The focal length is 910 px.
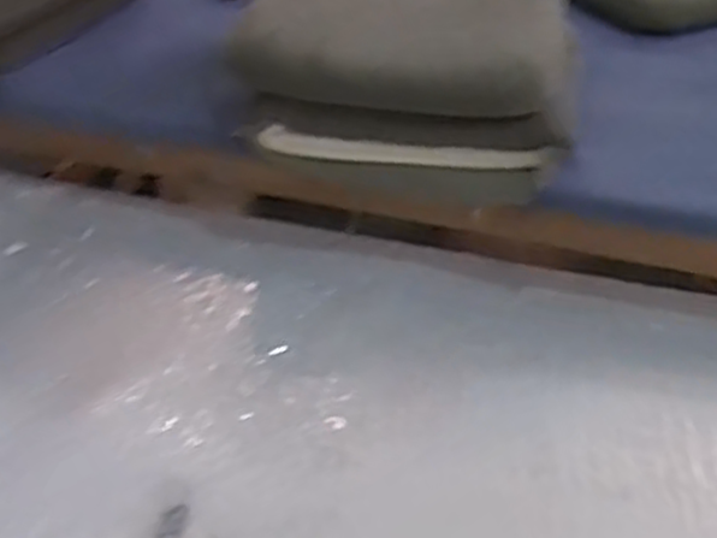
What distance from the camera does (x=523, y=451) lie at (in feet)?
3.27

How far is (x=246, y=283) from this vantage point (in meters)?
1.25

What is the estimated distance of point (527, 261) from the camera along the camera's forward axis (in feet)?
4.30

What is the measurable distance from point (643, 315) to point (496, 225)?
24.2 cm

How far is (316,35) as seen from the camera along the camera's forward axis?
1.33 meters

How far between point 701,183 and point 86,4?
99.4 cm

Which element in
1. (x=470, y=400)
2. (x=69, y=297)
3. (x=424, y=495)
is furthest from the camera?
(x=69, y=297)

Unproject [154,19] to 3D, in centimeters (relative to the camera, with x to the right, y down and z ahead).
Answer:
(-34.7, -42.6, 160.6)

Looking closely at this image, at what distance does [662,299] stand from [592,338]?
149mm

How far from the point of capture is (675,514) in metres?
0.93

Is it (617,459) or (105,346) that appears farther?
(105,346)

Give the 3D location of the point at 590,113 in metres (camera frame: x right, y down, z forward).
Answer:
(0.313, -0.210, 1.220)

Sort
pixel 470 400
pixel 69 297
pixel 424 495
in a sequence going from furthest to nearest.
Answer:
pixel 69 297
pixel 470 400
pixel 424 495

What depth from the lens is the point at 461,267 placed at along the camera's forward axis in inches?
50.67

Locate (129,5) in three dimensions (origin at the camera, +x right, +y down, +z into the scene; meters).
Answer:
(-0.383, -0.442, 1.580)

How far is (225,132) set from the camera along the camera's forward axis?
1.31 meters

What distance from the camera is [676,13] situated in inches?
60.23

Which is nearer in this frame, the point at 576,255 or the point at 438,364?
the point at 438,364

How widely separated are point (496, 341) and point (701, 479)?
298 millimetres

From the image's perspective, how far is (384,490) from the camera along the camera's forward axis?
0.95 m

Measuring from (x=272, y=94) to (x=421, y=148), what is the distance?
0.23m

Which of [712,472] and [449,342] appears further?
[449,342]

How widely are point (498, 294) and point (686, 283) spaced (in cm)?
27.5
